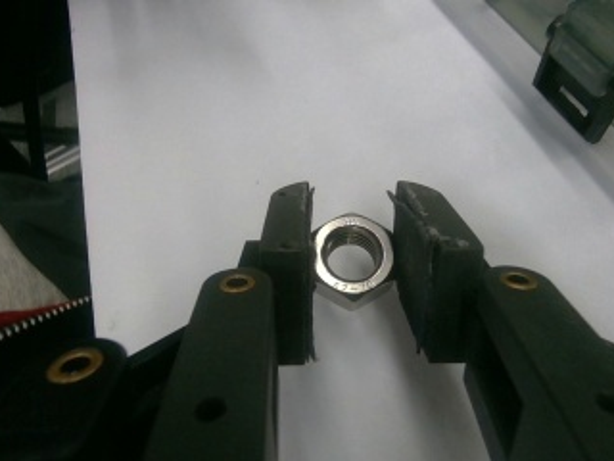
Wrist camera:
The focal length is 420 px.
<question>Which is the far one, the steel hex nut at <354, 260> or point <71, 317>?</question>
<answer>point <71, 317></answer>
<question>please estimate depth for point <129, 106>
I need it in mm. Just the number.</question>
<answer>189</answer>
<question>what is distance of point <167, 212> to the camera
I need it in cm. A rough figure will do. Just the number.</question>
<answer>15</answer>
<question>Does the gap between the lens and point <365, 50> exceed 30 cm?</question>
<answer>Nope</answer>
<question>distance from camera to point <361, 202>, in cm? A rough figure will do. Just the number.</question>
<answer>13</answer>
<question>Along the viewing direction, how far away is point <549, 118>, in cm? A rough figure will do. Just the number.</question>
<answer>13</answer>
